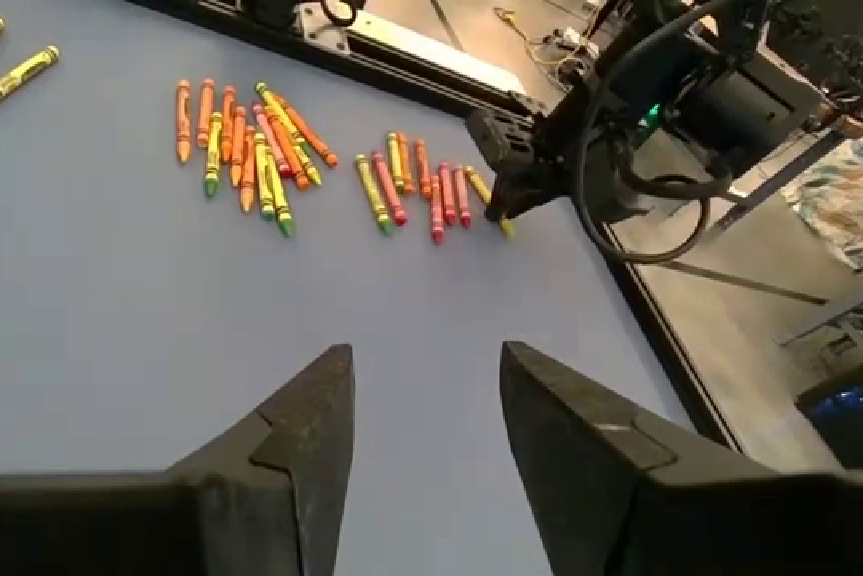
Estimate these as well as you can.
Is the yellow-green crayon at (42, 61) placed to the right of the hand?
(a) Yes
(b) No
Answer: b
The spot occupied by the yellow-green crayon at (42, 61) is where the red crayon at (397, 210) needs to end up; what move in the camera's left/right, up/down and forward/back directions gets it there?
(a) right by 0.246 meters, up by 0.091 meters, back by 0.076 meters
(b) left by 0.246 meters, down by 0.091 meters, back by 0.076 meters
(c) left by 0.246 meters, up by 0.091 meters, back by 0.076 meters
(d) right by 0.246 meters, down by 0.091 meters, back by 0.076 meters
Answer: c
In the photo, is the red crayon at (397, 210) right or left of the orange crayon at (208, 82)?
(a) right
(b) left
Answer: a
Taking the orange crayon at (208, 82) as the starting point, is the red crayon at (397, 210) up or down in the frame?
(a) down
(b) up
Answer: a
